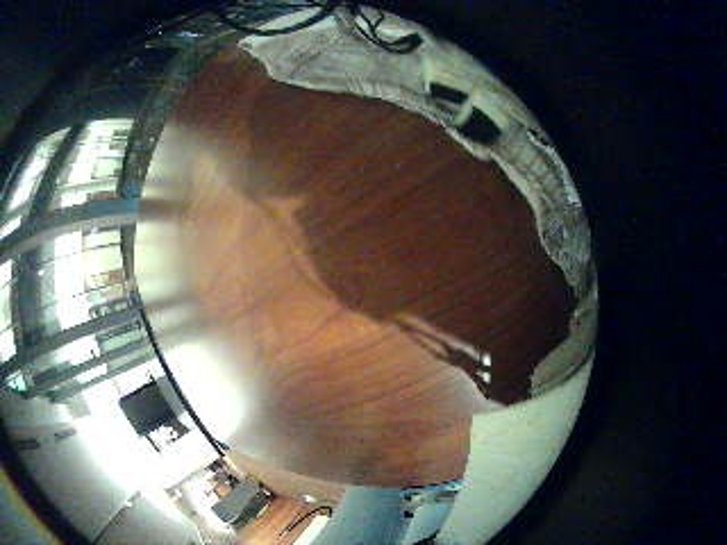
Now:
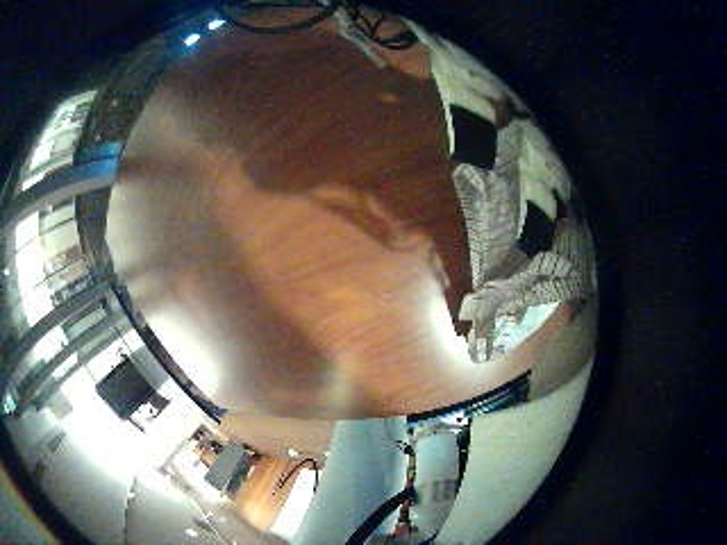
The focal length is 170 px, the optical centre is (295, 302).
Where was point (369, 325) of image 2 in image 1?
[300, 378]
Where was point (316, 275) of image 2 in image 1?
[242, 316]
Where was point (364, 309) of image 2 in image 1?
[290, 358]
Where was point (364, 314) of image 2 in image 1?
[291, 363]
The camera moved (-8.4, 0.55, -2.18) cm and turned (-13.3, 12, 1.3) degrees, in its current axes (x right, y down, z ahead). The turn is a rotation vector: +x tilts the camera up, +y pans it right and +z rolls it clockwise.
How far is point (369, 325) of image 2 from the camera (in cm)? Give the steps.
In image 1: (300, 378)
Lens distortion: small
Without the rotation = (300, 378) rotated by (13.3, -12, -1.3) degrees = (266, 335)
Disparity in x = 266 - 369 = -103 px
Pixels from centre = 266 - 295 = -29 px
Depth = (focal length * move right - pixels from centre * move ahead) / disparity = (170 * (-8.4) - (-29) * (-2.18)) / (-103) = (-1428 - 63.22) / (-103) = -1491.22 / (-103) = 14.5 cm
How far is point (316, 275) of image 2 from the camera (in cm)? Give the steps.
In image 1: (242, 316)
Lens distortion: small
Without the rotation = (242, 316) rotated by (13.3, -12, -1.3) degrees = (199, 277)
Disparity in x = 199 - 316 = -117 px
Pixels from centre = 199 - 295 = -96 px
Depth = (focal length * move right - pixels from centre * move ahead) / disparity = (170 * (-8.4) - (-96) * (-2.18)) / (-117) = (-1428 - 209.28) / (-117) = -1637.28 / (-117) = 14.0 cm
